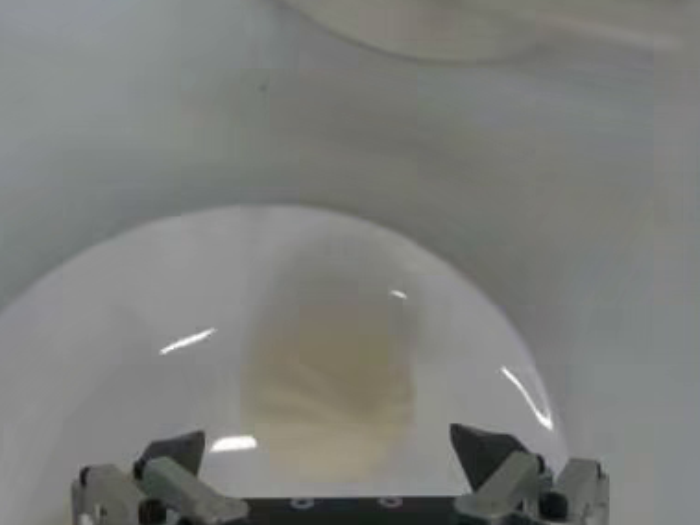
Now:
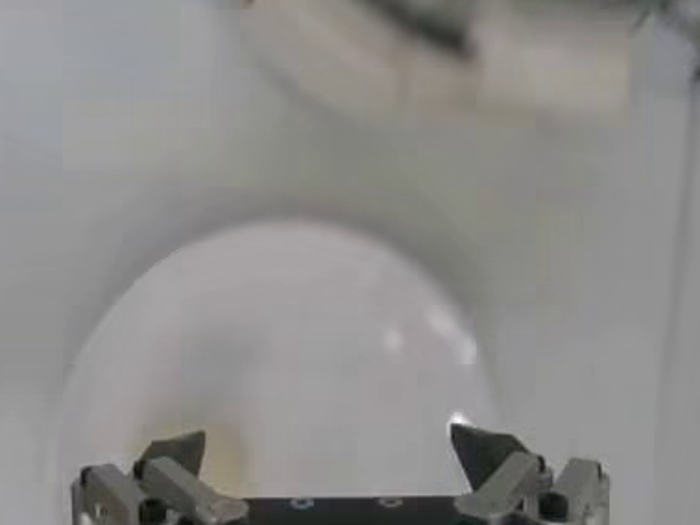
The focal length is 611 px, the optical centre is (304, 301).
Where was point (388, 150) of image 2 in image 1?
[418, 102]
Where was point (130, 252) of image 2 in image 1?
[17, 253]
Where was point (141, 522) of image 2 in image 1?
on the gripper
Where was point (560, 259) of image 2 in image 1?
[663, 262]
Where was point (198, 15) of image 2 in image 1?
out of view
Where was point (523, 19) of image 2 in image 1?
out of view
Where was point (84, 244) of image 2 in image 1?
out of view
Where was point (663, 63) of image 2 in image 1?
out of view
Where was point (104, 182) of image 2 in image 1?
out of view
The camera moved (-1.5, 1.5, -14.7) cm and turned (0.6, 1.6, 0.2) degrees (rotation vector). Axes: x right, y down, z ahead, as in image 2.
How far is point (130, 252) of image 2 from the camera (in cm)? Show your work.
Same point in image 1: (17, 253)
Lens distortion: small
Corrected for the turn = (17, 253) rotated by (-0.6, -1.6, -0.2) degrees = (-4, 260)
Disparity in x = -4 - 130 = -134 px
Pixels from centre = -4 - 304 = -308 px
Depth = (focal length * move right - pixels from centre * move ahead) / disparity = (611 * (-1.5) - (-308) * (-14.7)) / (-134) = (-916.5 - 4527.6) / (-134) = -5444.1 / (-134) = 40.6 cm
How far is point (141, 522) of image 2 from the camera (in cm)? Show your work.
Same point in image 1: it moves with the camera, so can't triangulate
Estimated depth ~ 14.5 cm
